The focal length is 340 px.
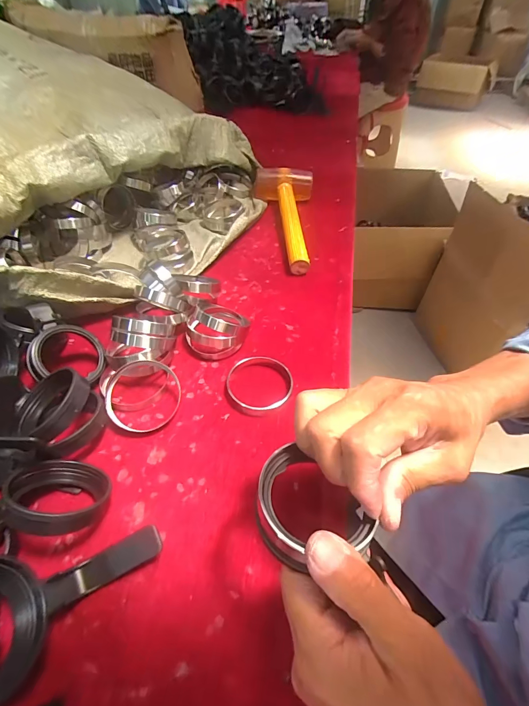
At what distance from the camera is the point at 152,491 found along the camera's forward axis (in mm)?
298

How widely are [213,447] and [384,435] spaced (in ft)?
0.636

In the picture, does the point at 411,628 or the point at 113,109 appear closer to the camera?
the point at 411,628

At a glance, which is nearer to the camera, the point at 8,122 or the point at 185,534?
the point at 185,534

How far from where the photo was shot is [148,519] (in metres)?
0.282

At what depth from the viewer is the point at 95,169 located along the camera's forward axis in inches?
19.04

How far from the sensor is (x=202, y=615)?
0.240 m

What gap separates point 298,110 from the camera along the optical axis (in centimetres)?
118.5

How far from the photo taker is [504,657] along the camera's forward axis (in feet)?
0.824

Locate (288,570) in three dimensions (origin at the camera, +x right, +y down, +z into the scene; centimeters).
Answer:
(1.3, 11.8, 18.3)

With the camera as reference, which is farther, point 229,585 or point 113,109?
point 113,109

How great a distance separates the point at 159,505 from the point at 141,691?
0.113 m

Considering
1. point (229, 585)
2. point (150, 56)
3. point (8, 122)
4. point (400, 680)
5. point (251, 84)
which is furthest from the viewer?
point (251, 84)

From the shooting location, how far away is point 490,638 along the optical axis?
0.863 feet

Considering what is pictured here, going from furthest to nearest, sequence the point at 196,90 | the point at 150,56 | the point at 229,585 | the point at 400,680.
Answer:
the point at 196,90
the point at 150,56
the point at 229,585
the point at 400,680

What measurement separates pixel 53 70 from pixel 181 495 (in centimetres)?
75.0

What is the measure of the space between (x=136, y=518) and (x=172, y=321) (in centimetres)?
21.7

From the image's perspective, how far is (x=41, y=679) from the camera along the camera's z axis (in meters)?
0.217

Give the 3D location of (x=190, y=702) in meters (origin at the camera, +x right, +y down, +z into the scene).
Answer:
(-0.046, 0.219, 0.212)

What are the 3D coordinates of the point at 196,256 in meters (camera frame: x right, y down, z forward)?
(-0.107, -0.152, 0.534)

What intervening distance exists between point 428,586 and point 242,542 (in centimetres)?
20.4

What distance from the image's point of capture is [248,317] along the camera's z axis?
0.452 m

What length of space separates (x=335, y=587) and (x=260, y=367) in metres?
0.258
